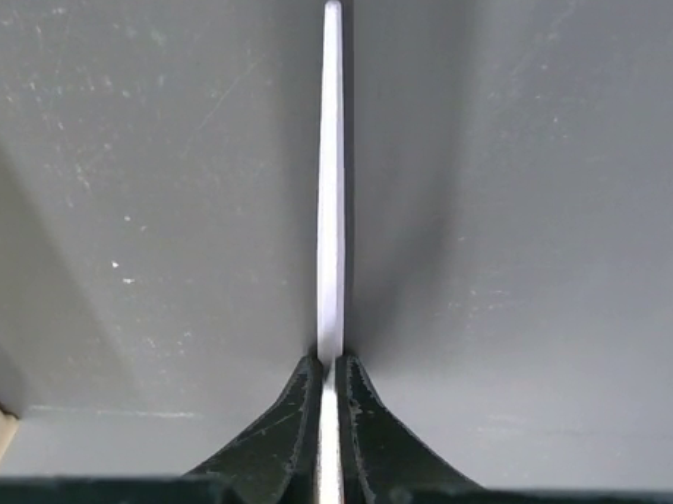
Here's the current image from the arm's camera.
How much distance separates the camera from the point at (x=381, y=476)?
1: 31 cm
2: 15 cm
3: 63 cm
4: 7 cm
4
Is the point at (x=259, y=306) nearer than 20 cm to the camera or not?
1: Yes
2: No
1
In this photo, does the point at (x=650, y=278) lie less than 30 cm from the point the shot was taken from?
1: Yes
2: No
1
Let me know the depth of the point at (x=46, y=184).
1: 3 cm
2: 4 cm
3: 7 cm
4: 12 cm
4
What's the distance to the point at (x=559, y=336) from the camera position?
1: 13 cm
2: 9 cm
1
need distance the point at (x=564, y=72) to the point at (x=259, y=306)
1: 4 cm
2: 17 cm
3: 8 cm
3
